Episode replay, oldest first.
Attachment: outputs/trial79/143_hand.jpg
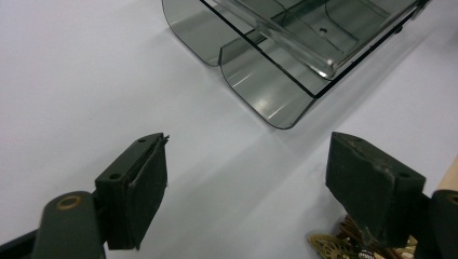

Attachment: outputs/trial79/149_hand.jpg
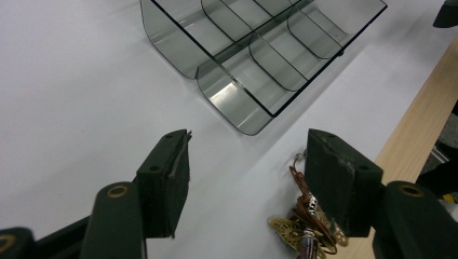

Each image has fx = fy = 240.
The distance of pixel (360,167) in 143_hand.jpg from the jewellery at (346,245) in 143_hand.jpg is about three inches.
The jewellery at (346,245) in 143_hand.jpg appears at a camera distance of five inches.
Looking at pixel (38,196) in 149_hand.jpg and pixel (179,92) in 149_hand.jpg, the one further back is pixel (179,92) in 149_hand.jpg.
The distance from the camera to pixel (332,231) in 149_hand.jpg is six inches.
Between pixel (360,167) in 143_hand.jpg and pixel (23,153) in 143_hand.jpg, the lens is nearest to pixel (360,167) in 143_hand.jpg.
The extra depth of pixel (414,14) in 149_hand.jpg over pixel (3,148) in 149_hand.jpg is seven inches.
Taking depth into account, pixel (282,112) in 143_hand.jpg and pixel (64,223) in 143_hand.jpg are five inches apart.
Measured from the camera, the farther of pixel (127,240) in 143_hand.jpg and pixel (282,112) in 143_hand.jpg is pixel (282,112) in 143_hand.jpg.
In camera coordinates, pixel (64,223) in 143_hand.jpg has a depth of two inches.
